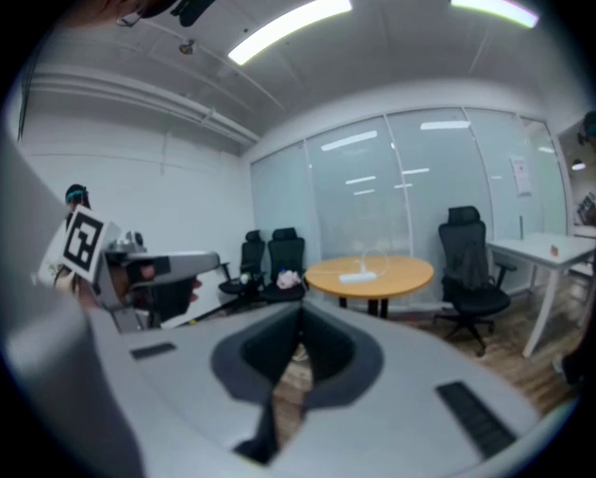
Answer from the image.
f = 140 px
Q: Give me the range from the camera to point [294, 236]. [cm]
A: roughly 186 centimeters
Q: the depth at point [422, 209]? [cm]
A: roughly 116 centimeters
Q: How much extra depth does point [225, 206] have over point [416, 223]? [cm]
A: roughly 85 centimeters
